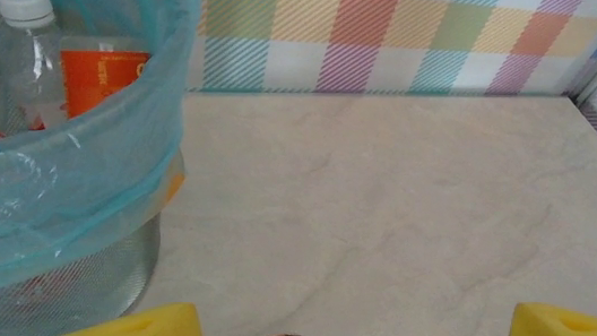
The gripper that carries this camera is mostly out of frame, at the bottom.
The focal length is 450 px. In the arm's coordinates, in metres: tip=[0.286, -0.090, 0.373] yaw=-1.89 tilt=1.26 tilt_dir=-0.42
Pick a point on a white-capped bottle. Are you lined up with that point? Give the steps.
White-capped bottle: pixel (31, 54)
Where the gripper would land, going straight down: below the image
Error right in the image: about -0.207 m
Error up in the image: about 0.255 m
Image right, in the arm's axes = (cos(yaw), sin(yaw)) = (cos(-1.89), sin(-1.89)) = (-0.314, -0.949)
Image up, in the arm's axes = (-sin(yaw), cos(yaw)) = (0.949, -0.314)
Move = error right * image right + error up * image up = -0.207 * (-0.314, -0.949) + 0.255 * (0.949, -0.314) = (0.307, 0.116) m
New position = tip + move = (0.286, -0.090) + (0.307, 0.116) = (0.593, 0.026) m
Length of the move = sqrt(0.307^2 + 0.116^2) = 0.328 m
Lined up (within 0.02 m)? 0.328 >= 0.02, so no
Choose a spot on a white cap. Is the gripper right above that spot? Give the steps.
White cap: pixel (25, 7)
Where the gripper would land, going straight down: below the image
Error right in the image: about -0.206 m
Error up in the image: about 0.259 m
Image right, in the arm's axes = (cos(yaw), sin(yaw)) = (cos(-1.89), sin(-1.89)) = (-0.314, -0.949)
Image up, in the arm's axes = (-sin(yaw), cos(yaw)) = (0.949, -0.314)
Move = error right * image right + error up * image up = -0.206 * (-0.314, -0.949) + 0.259 * (0.949, -0.314) = (0.310, 0.114) m
New position = tip + move = (0.286, -0.090) + (0.310, 0.114) = (0.596, 0.024) m
Length of the move = sqrt(0.310^2 + 0.114^2) = 0.330 m
Lined up (within 0.02 m)? 0.330 >= 0.02, so no
